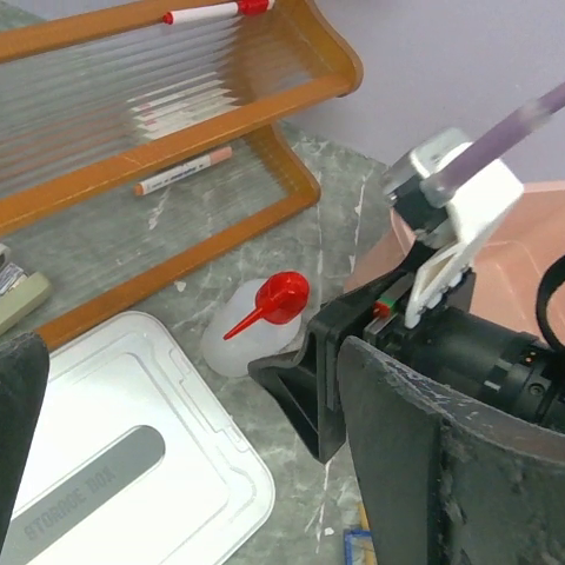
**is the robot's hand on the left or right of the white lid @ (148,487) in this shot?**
Right.

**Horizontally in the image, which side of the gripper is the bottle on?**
Right.

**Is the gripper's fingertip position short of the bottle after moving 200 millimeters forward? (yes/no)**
No.

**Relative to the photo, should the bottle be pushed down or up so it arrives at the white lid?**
Down.

